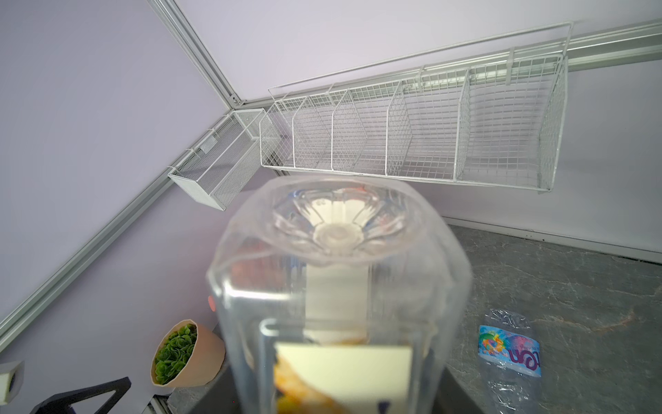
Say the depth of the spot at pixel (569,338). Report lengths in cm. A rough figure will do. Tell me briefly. It's roughly 42 cm from the lens.
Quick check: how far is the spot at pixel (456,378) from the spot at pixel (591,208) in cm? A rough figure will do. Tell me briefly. It's about 40 cm.
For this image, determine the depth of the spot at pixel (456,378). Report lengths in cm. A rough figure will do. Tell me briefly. I'd say 44 cm.
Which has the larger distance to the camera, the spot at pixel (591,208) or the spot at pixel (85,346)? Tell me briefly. Farther: the spot at pixel (85,346)
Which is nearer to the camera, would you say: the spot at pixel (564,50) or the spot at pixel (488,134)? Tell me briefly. The spot at pixel (564,50) is in front.
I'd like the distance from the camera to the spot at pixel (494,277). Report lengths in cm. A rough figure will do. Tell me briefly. The spot at pixel (494,277) sits about 52 cm away.
